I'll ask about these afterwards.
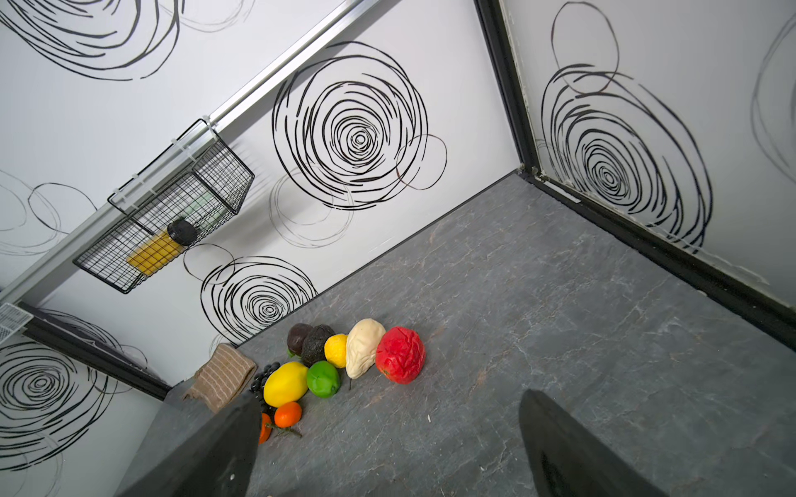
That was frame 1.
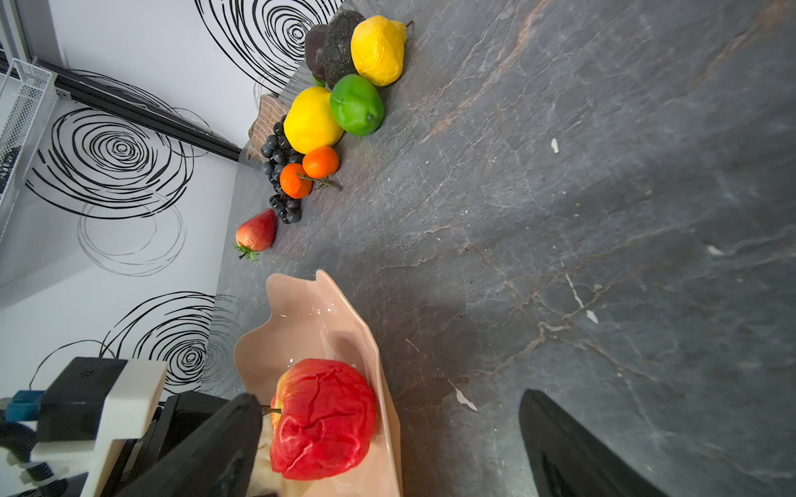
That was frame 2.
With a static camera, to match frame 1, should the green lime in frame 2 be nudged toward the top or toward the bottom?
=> toward the bottom
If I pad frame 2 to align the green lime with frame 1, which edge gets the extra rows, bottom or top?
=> top
